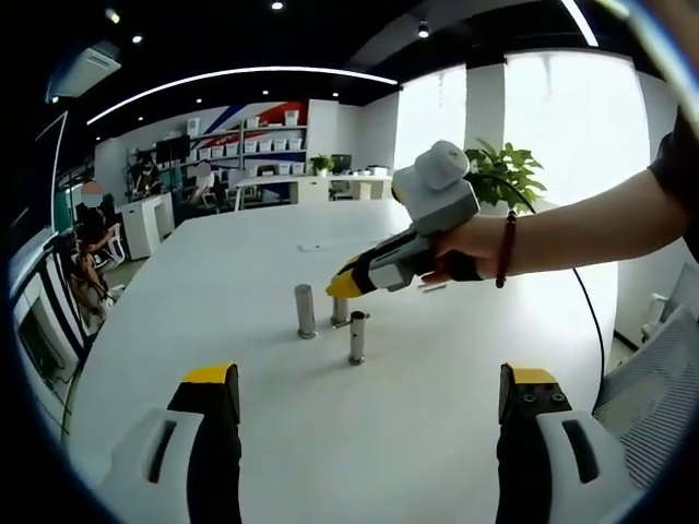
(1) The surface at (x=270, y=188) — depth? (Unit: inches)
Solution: approx. 166.0 inches
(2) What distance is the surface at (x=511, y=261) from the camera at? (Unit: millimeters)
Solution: approx. 163 millimeters
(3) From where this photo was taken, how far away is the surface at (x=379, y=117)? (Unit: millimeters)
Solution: approx. 4428 millimeters
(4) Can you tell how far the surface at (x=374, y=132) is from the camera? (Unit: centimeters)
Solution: approx. 471.6 centimeters
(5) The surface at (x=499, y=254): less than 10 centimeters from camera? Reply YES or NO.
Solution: NO
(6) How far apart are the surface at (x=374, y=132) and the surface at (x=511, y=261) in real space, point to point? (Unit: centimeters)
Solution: approx. 549.5 centimeters
